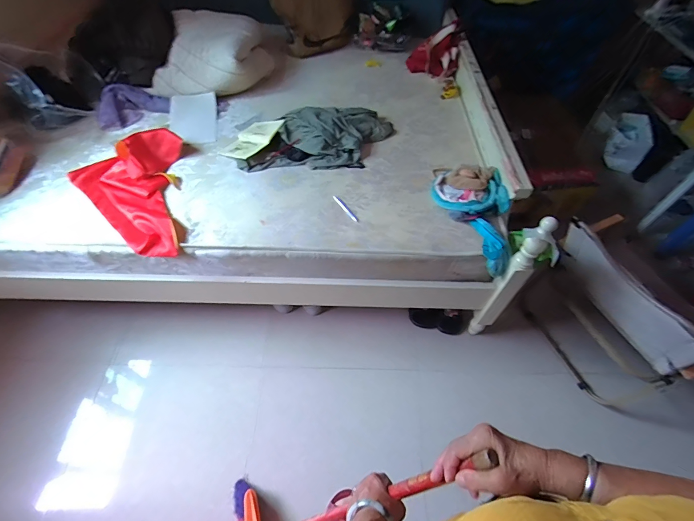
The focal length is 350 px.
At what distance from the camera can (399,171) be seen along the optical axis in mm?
1318

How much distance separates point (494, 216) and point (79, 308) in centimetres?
163.6

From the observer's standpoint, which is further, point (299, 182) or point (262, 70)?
point (262, 70)

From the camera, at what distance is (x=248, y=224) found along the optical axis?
115.9cm

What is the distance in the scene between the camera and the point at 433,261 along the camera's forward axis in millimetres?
1086

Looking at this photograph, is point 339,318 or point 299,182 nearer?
point 299,182

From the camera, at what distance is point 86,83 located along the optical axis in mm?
1410

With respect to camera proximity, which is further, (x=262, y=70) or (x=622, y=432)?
(x=262, y=70)

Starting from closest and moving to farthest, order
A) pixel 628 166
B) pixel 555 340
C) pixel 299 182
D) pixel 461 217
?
pixel 461 217 → pixel 299 182 → pixel 555 340 → pixel 628 166

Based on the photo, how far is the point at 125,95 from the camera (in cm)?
141.6

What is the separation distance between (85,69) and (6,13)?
290mm

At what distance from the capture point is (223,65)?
144.0 cm

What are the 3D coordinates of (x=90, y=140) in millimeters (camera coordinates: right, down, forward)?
(-995, -467, 1349)

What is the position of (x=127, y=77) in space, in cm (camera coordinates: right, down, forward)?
(-90.9, -75.5, 143.5)

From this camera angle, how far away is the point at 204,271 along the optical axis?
1169mm

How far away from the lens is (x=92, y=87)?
141.5cm

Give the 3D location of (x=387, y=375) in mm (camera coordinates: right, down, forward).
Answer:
(164, 468, 1418)

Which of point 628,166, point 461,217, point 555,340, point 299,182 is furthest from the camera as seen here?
point 628,166

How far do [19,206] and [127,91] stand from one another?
0.61 metres

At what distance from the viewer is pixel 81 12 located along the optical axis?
4.790 ft

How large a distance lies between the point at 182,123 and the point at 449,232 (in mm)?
1152

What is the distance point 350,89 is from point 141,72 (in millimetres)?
863

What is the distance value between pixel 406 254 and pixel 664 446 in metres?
1.10
